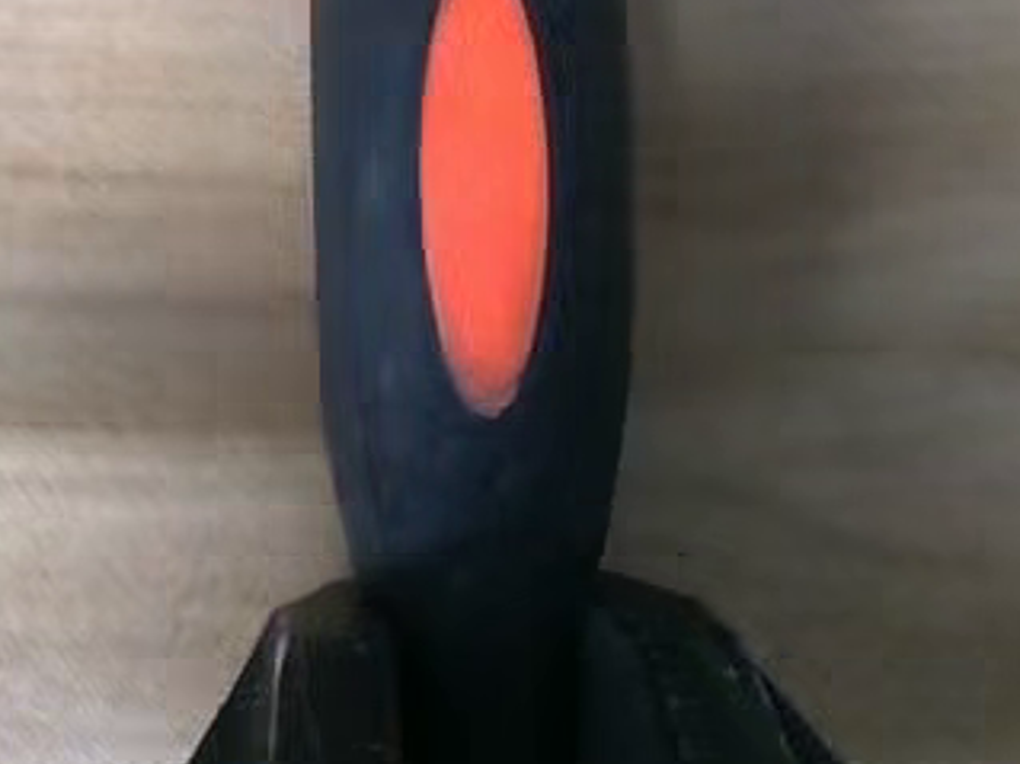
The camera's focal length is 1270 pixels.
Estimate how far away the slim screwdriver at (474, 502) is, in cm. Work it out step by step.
Real span ~ 2.0 cm
Edges: (339, 507), (607, 499)
Apparent span = sqrt((607 - 339)**2 + (507 - 499)**2) = 268 px
Distance from the camera = focal length * real span / apparent span = 1270 * 2.0 / 268 = 9.5 cm
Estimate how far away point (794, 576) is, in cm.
10.9
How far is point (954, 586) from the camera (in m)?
0.110
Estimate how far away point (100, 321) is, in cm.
11.0
